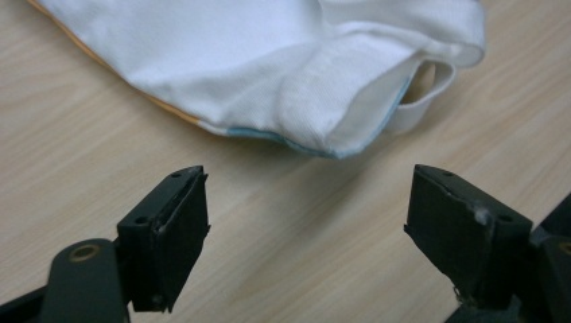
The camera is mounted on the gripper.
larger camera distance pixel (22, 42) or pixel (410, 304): pixel (22, 42)
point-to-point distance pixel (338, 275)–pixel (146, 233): 4.4 inches
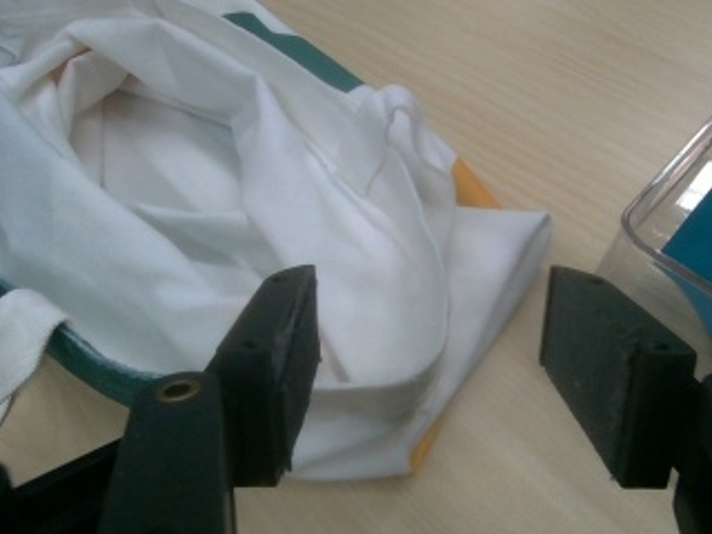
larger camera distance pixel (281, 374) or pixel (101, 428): pixel (101, 428)
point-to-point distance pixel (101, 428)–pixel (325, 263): 4.7 inches
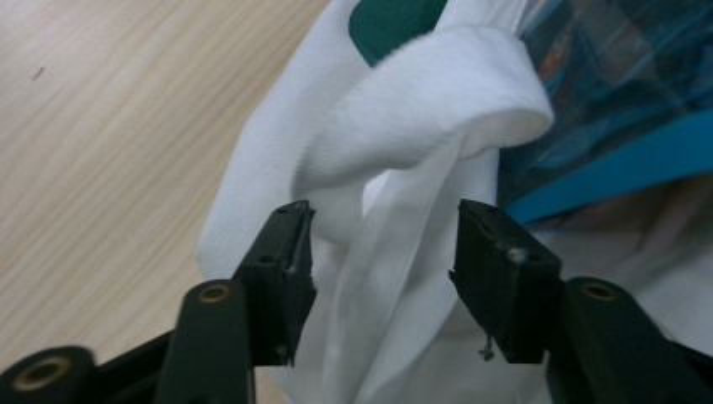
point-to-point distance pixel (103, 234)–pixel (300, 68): 5.1 inches
